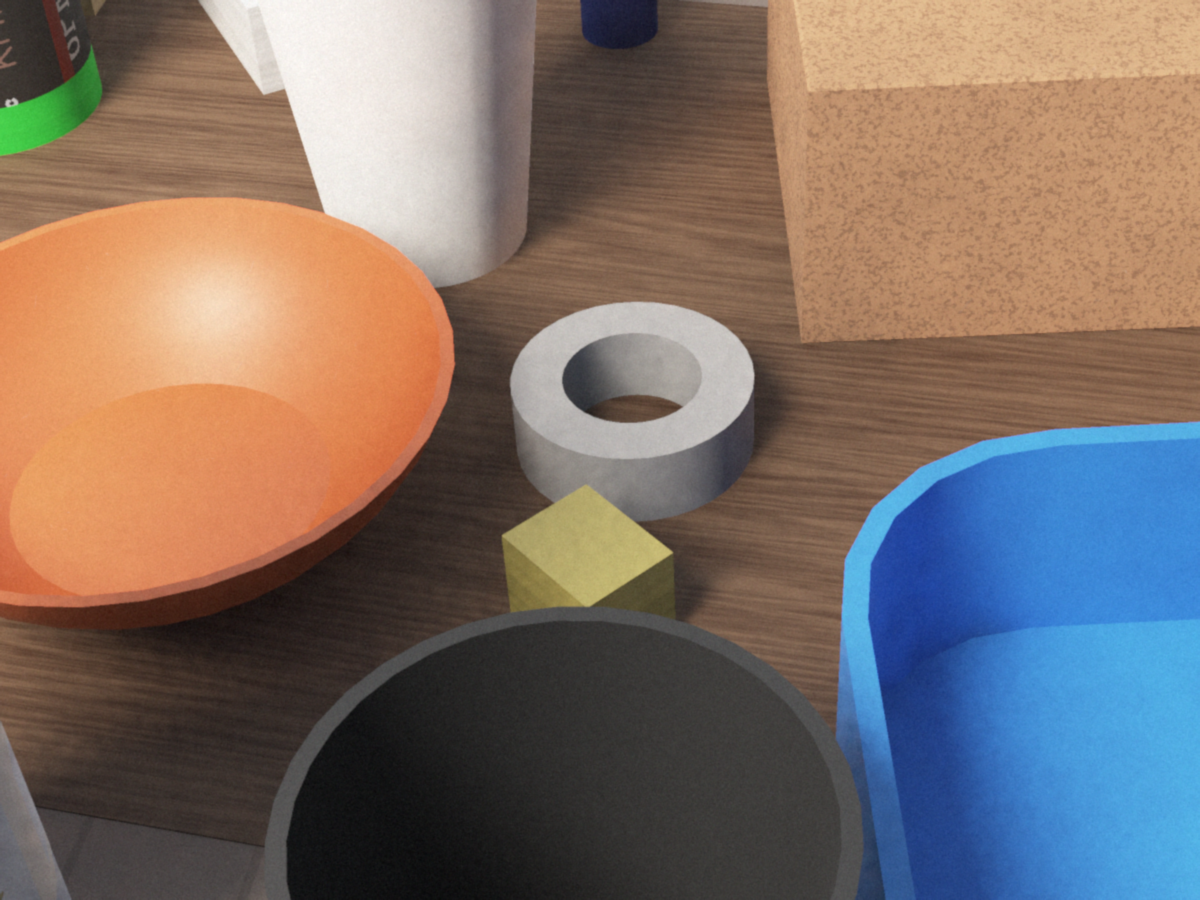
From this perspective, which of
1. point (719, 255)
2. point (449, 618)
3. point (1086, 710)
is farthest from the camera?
point (719, 255)

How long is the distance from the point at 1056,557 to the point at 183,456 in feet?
0.656

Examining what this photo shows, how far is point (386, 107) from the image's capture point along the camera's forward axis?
0.455 m

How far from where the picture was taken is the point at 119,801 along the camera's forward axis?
0.380 m

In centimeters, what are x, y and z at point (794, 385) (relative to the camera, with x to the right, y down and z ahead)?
(4.7, -1.6, 46.3)

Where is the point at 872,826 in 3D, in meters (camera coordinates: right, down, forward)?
(0.043, 0.059, 0.303)

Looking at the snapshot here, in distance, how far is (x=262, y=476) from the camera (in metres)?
0.442

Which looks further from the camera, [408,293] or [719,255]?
[719,255]

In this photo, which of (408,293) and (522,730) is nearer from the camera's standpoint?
(522,730)

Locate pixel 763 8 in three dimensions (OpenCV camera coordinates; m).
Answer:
(0.051, -0.137, 0.597)

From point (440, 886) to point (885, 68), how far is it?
0.213 metres

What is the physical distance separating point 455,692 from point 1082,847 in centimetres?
13.0

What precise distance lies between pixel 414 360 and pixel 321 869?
0.175m

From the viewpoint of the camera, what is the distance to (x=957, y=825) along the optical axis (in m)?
0.362

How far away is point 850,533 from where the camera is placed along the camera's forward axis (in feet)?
1.394

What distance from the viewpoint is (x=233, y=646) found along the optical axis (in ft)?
1.342

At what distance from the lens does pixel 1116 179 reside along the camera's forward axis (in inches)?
17.39

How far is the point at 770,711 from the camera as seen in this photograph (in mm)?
288

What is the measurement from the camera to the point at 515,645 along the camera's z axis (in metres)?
0.300

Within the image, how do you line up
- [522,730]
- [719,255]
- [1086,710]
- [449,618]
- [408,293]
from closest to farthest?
[522,730] < [1086,710] < [449,618] < [408,293] < [719,255]

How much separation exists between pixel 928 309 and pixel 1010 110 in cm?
5.7

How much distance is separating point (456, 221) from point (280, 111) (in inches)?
4.30
